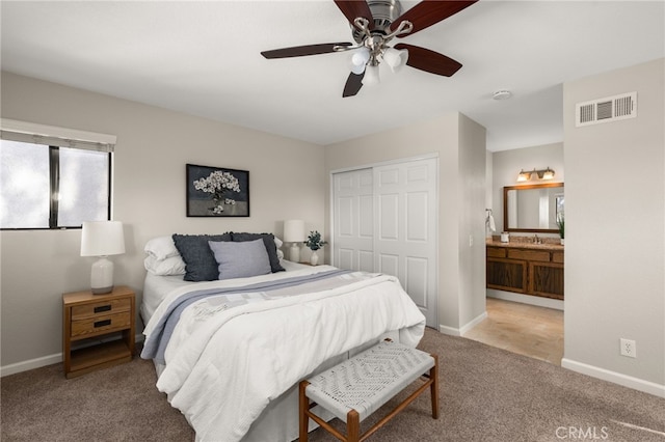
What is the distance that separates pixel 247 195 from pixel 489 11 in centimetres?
310

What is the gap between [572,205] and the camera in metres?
2.63

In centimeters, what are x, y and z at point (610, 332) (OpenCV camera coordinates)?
(223, 90, 247)

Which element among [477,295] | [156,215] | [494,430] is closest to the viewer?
[494,430]

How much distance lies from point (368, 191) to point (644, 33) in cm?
293

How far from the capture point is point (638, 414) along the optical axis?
6.68ft

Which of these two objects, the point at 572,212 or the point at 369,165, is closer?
the point at 572,212

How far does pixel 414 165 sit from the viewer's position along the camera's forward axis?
12.5 feet

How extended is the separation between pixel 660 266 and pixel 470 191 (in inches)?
68.4

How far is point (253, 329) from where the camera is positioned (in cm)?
161

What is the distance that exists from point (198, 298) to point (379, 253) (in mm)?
2576

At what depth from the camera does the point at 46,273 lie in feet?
8.73

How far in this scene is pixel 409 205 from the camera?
385 cm

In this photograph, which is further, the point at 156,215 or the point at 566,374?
the point at 156,215

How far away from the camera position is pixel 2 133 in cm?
249

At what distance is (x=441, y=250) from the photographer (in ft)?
11.7

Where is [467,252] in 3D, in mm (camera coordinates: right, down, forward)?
(1578, 372, 3605)

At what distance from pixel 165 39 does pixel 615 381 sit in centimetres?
418

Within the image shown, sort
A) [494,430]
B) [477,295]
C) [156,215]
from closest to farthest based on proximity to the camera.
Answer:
[494,430]
[156,215]
[477,295]

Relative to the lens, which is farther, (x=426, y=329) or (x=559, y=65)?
(x=426, y=329)

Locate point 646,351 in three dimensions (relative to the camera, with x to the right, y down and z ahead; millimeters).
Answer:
(2365, 981, 2312)

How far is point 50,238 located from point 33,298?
0.52m

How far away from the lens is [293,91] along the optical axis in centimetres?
288
